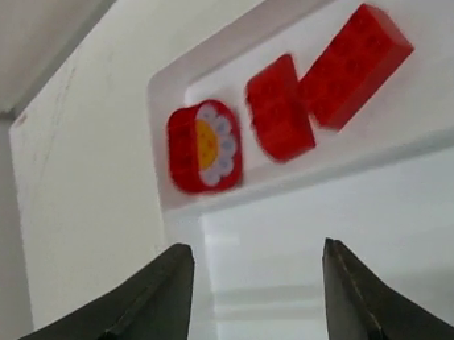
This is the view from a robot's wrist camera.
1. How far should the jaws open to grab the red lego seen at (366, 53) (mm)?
35
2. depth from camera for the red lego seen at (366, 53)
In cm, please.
26.7
